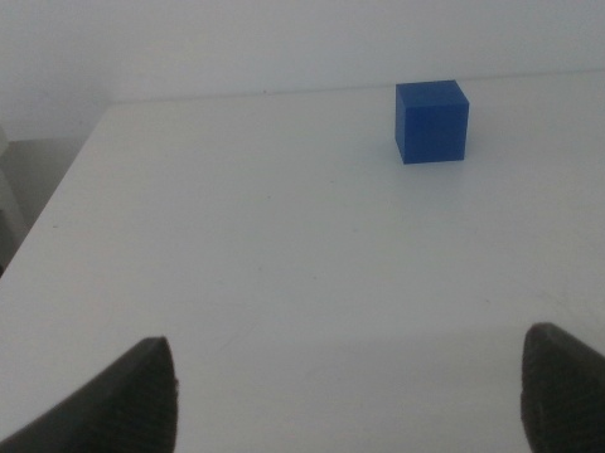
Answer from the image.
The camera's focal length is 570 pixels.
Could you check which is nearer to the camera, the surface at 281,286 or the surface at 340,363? the surface at 340,363
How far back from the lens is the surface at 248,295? 35.3 centimetres
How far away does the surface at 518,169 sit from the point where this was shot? 44.9 centimetres
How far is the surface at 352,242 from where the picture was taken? 38.9 centimetres
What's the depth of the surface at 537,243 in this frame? 36.9 centimetres
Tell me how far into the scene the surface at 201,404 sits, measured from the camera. 28.9 centimetres
